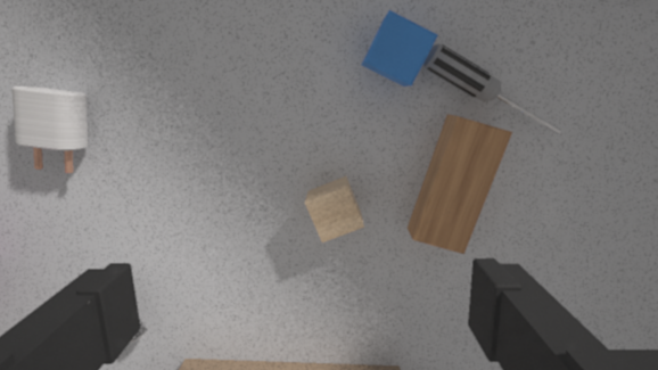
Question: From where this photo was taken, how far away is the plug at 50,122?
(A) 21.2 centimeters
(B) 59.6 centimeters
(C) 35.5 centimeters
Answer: A

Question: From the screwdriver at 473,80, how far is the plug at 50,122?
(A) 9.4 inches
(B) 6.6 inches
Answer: A

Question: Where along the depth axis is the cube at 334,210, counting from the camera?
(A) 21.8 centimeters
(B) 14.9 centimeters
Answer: A

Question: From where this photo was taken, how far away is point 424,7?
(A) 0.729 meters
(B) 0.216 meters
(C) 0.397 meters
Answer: B

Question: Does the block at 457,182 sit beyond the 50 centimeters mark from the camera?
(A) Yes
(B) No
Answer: B

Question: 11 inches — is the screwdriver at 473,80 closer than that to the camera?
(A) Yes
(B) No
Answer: A

